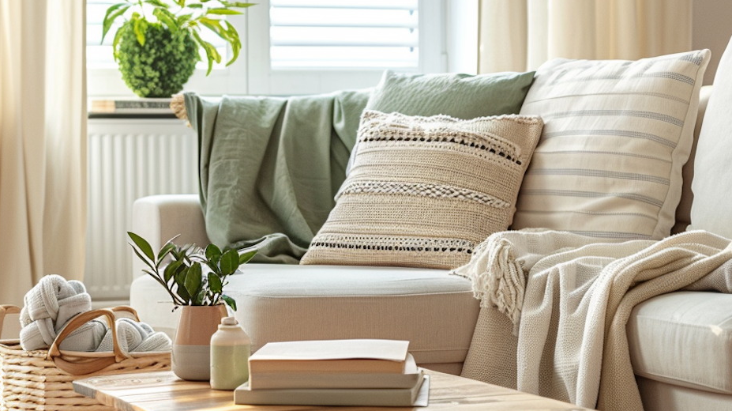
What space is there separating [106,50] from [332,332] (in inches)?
68.4

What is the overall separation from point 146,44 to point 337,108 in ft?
2.26

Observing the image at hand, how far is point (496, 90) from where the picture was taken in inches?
108

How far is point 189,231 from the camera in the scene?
9.04 feet

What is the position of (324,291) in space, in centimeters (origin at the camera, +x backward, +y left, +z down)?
(-212, 8, 17)

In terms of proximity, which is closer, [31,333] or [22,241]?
[31,333]

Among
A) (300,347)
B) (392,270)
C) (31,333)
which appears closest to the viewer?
(300,347)

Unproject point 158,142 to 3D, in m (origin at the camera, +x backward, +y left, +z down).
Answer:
(-3.32, 0.64, -0.19)

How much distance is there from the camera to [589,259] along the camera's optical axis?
2176 mm

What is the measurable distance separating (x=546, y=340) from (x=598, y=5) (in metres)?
1.75

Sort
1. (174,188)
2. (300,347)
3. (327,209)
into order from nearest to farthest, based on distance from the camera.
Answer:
(300,347), (327,209), (174,188)

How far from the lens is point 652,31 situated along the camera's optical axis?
3.57 m

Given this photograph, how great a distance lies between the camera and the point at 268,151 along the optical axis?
2895mm

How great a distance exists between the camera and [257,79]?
3.68m

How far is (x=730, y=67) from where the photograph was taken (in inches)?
98.3

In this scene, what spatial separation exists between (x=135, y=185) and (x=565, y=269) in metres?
1.64

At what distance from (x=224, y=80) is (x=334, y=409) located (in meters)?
2.49

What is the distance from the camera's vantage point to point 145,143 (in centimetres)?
332

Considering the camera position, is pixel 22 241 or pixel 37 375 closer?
pixel 37 375

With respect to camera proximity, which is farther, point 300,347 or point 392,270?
point 392,270

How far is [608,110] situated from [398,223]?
549 millimetres

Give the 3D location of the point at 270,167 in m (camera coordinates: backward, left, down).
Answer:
(-2.87, 0.25, -0.10)

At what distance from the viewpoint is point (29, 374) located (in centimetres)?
203
